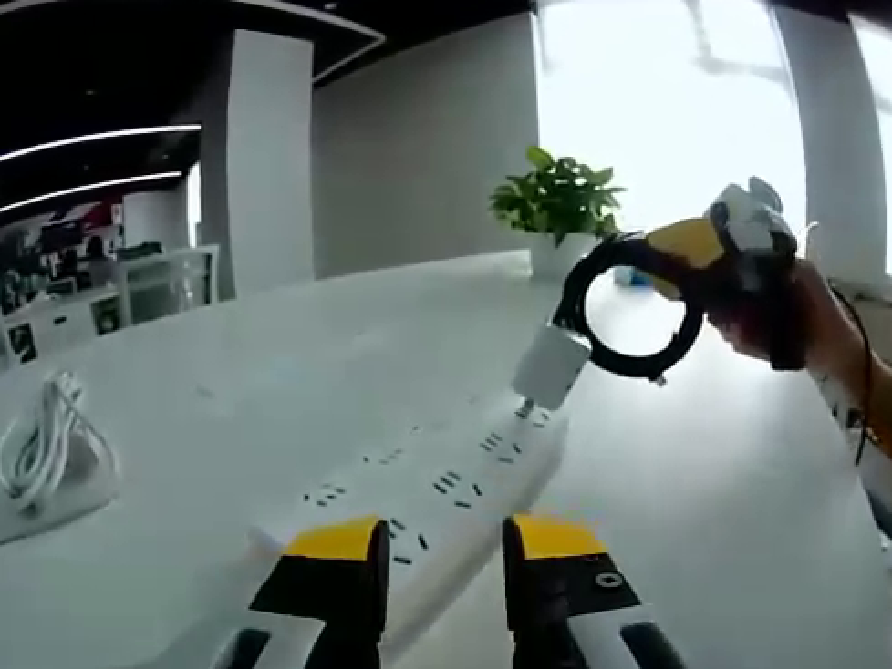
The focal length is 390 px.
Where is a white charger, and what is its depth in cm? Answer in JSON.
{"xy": [551, 367], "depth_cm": 22.3}
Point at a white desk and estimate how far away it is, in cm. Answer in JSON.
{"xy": [748, 504], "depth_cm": 17.1}
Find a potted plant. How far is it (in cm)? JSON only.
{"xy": [557, 203], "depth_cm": 89.5}
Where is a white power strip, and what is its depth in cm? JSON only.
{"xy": [447, 476], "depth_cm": 19.2}
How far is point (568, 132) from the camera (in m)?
2.058
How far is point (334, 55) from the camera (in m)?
2.733
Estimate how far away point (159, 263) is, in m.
1.173
